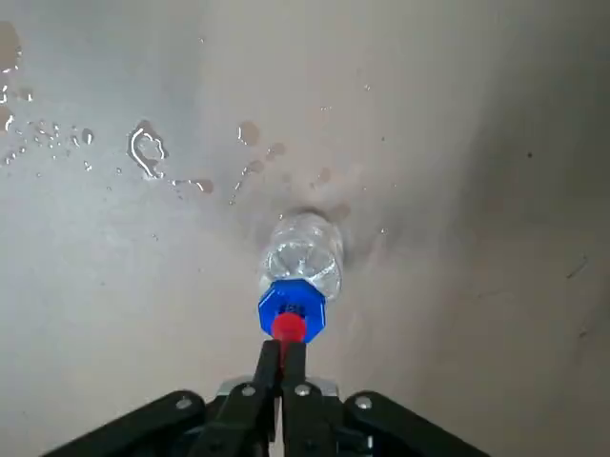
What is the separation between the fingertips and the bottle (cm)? From the fingertips, the distance to the bottle comes to 7.6 centimeters.
